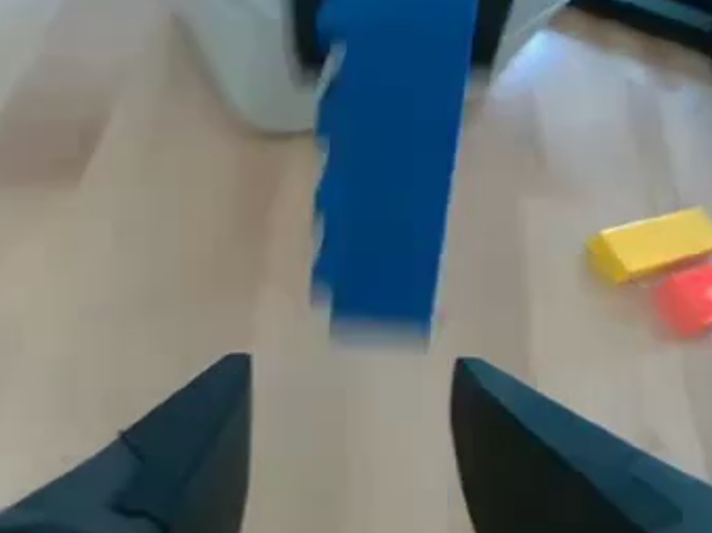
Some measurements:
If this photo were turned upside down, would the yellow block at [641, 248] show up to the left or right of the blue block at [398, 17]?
left
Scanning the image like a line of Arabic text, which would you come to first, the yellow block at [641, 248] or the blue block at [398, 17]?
the yellow block
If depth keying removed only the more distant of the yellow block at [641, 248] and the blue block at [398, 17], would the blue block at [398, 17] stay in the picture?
yes
